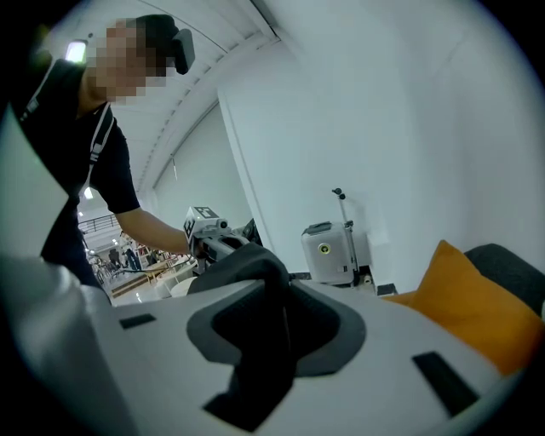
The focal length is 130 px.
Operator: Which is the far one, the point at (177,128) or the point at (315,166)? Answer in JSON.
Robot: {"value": "point at (177,128)"}
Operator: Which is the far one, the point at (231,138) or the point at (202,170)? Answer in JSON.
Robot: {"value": "point at (202,170)"}
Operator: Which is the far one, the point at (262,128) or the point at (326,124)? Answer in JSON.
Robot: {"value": "point at (262,128)"}
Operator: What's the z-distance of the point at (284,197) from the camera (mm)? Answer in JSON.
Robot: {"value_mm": 1116}
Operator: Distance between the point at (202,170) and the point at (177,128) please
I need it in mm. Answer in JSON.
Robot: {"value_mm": 967}
